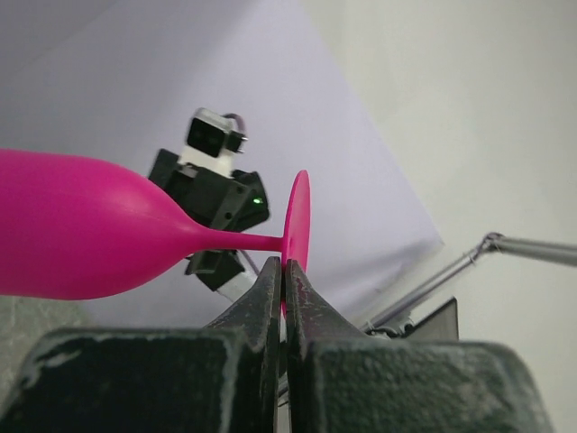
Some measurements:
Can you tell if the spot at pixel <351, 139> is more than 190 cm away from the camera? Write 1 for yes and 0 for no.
0

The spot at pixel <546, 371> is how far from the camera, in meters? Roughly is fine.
roughly 1.02 m

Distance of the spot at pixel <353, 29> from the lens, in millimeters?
roughly 889 mm

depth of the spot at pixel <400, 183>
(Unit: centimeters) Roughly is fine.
roughly 93 cm

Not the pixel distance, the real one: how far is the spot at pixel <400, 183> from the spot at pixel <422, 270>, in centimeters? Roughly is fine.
roughly 24 cm

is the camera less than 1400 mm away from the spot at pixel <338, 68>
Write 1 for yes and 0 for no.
1

